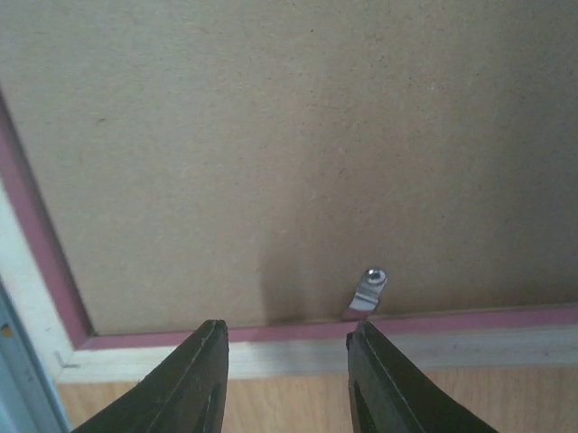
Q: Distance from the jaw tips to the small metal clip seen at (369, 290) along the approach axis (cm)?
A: 2.0 centimeters along the approach axis.
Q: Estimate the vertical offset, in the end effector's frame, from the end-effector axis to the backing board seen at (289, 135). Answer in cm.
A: The up/down move of the end effector in its own frame that lines it up with the backing board seen at (289, 135) is 4.8 centimeters up.
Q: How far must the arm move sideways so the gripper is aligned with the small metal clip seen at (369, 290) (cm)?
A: For the small metal clip seen at (369, 290): 2.6 centimeters right.
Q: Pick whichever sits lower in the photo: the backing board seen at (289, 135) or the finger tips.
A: In the photo, the finger tips appear lower than the backing board seen at (289, 135).
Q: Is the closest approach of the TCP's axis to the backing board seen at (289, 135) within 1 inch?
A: No.
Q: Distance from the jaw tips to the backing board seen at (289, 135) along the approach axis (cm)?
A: 3.1 centimeters in the pointing direction.
